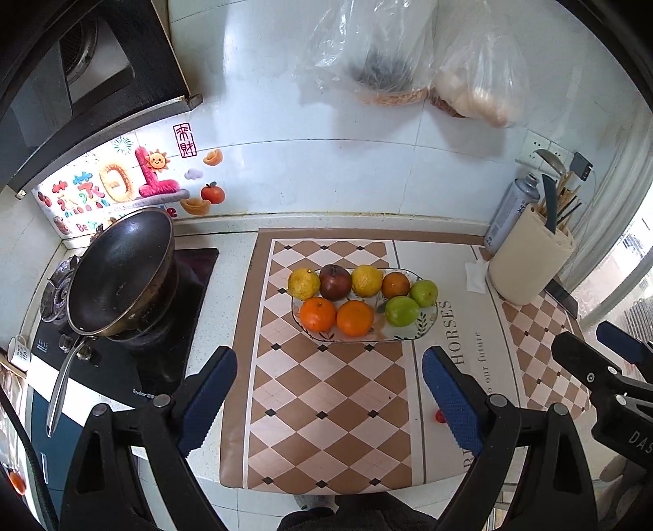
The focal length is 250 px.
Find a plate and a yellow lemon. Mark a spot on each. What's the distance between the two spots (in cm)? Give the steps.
Plate: pixel (382, 331), depth ≈ 44.0 cm
Yellow lemon: pixel (366, 277), depth ≈ 44.9 cm
Gap across the image ≈ 10.1 cm
Depth gap = 44.9 − 44.0 = 0.9 cm
Straight-line distance = √(gap across the image² + depth gap²) = √(10.1² + 0.9²) = 10.1 cm
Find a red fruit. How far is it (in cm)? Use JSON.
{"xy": [212, 192], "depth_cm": 51.8}
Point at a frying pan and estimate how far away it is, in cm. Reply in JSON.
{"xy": [118, 277], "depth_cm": 42.9}
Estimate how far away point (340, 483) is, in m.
0.29
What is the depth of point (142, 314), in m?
0.35
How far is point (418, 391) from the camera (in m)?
0.38
